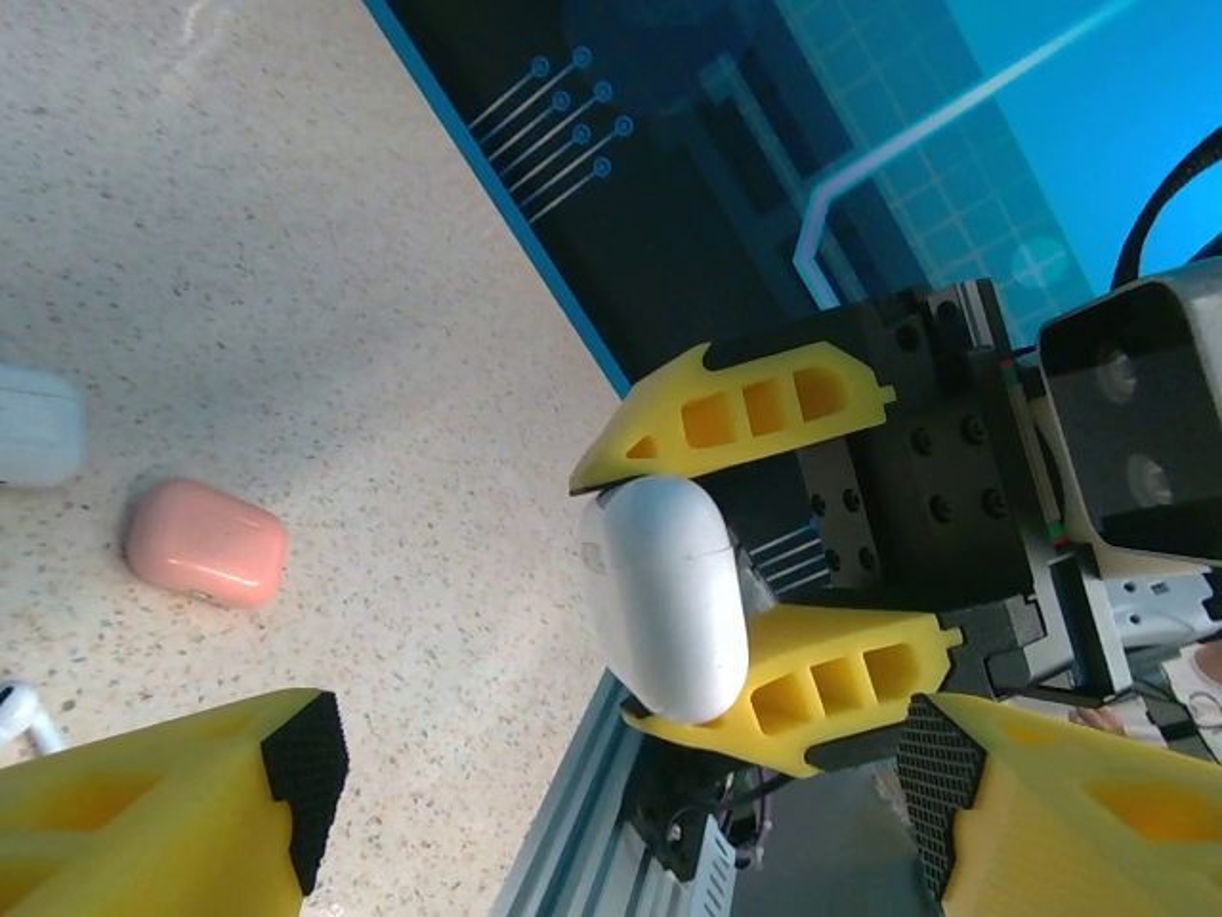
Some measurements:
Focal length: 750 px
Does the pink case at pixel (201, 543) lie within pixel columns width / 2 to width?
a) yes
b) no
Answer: b)
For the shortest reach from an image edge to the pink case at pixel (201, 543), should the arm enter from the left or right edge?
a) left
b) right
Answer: a)
